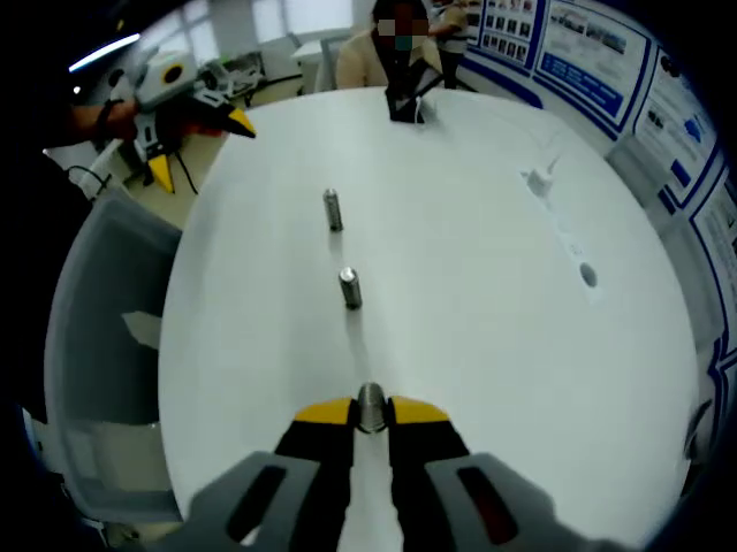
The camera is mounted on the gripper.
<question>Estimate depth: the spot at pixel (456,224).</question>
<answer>About 28.0 centimeters.</answer>
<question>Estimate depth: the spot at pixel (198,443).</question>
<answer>About 16.2 centimeters.</answer>
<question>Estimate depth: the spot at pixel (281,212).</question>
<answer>About 29.3 centimeters.</answer>
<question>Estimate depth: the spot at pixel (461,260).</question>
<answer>About 25.6 centimeters.</answer>
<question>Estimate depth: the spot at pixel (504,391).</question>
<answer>About 19.1 centimeters.</answer>
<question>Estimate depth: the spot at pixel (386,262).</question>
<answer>About 25.5 centimeters.</answer>
